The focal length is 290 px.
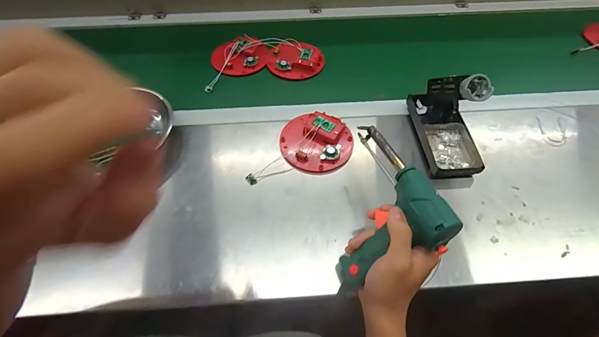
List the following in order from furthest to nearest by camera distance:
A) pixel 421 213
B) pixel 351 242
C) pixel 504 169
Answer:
pixel 504 169
pixel 351 242
pixel 421 213

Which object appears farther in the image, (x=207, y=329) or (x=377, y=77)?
(x=377, y=77)

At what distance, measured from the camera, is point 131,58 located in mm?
610

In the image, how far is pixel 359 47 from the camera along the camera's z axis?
89.7 cm

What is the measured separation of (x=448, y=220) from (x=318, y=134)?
24.8cm

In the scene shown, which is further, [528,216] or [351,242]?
[528,216]

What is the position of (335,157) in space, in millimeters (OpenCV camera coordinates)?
(58, -18, 470)

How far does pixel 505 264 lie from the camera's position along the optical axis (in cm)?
39.1

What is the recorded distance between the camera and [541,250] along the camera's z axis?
0.399 meters

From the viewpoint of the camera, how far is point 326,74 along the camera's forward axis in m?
0.966

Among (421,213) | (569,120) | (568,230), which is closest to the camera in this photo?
(421,213)

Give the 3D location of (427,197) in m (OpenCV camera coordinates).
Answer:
(0.136, 0.031, 0.310)

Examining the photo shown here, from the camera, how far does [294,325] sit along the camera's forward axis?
1.747ft

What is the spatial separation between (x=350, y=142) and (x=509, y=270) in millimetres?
283

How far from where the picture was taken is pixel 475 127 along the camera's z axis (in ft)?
1.709

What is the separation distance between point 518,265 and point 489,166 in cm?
16.4

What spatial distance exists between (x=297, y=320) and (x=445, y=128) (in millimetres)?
433

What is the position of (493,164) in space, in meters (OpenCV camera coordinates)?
(0.322, -0.006, 0.482)

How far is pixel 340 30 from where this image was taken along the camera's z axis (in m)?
0.859

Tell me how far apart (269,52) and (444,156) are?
0.413 metres

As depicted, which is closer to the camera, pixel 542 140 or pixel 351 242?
pixel 351 242

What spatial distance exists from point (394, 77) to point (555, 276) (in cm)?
70.6

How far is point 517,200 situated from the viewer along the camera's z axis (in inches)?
17.42
